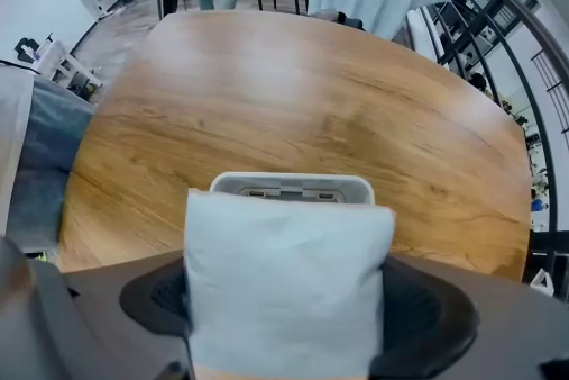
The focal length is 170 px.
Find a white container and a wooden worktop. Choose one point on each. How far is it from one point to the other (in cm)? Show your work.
White container: pixel (290, 184), depth ≈ 12.0 cm
Wooden worktop: pixel (304, 89), depth ≈ 22.5 cm
Gap across the image ≈ 12.7 cm
Depth gap = 22.5 − 12.0 = 10.5 cm
Distance = √(gap across the image² + depth gap²) = √(12.7² + 10.5²) = 16.5 cm
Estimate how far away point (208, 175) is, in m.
0.200
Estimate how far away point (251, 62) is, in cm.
23.7
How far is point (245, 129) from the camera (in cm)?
21.2
